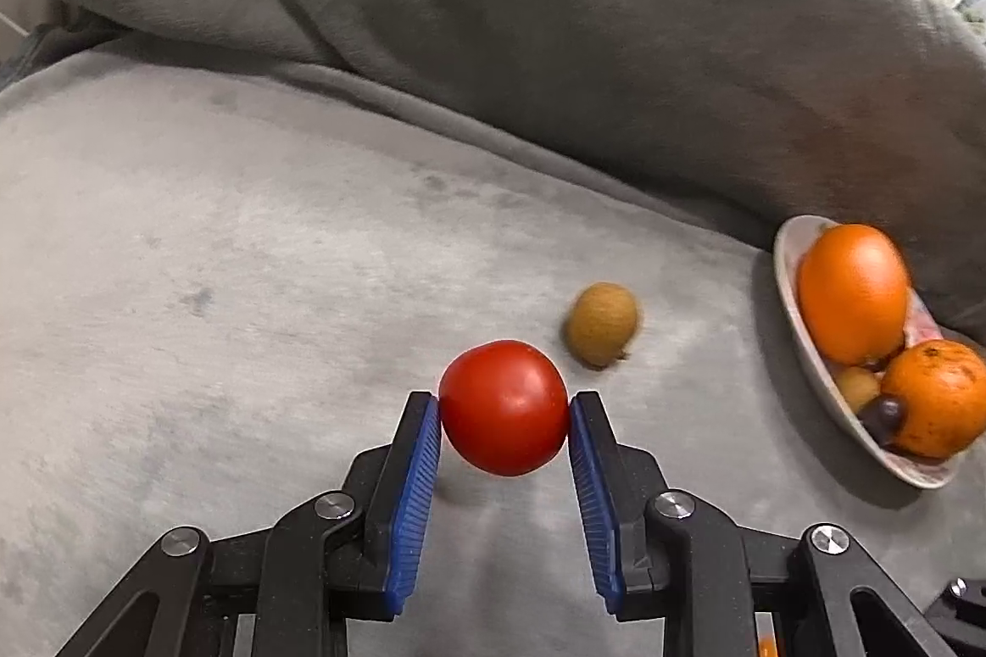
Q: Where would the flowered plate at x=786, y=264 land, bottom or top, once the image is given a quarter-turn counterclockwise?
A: top
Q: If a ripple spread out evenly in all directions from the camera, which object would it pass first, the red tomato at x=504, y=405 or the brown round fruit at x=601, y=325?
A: the red tomato
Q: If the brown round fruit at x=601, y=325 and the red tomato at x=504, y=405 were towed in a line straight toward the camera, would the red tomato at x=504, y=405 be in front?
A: yes
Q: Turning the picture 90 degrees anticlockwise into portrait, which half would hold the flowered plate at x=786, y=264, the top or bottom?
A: top
